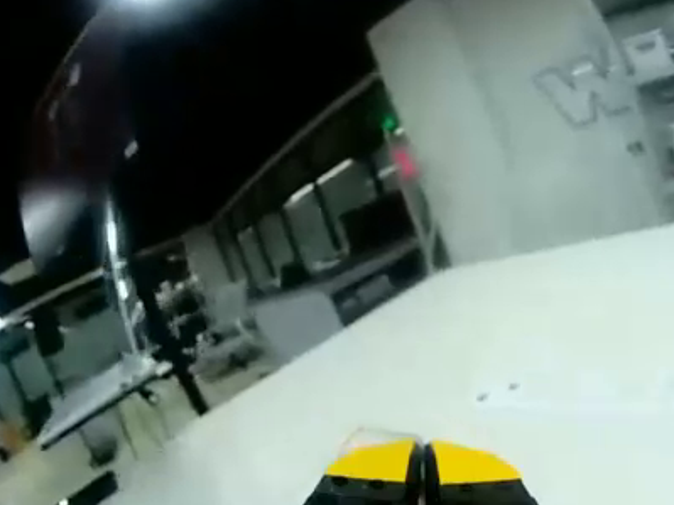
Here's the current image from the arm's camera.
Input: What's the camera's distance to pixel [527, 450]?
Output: 22.1 cm.
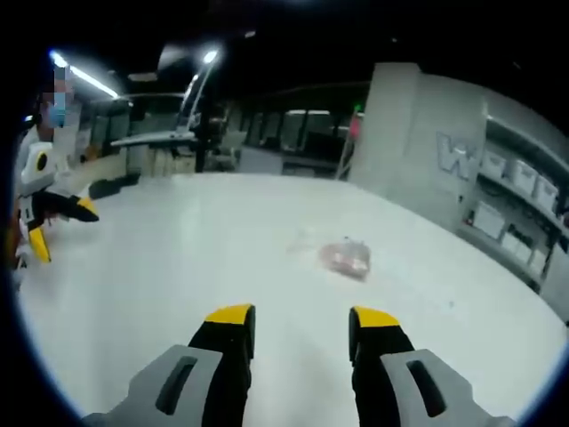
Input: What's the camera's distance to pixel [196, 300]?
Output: 16.4 cm.
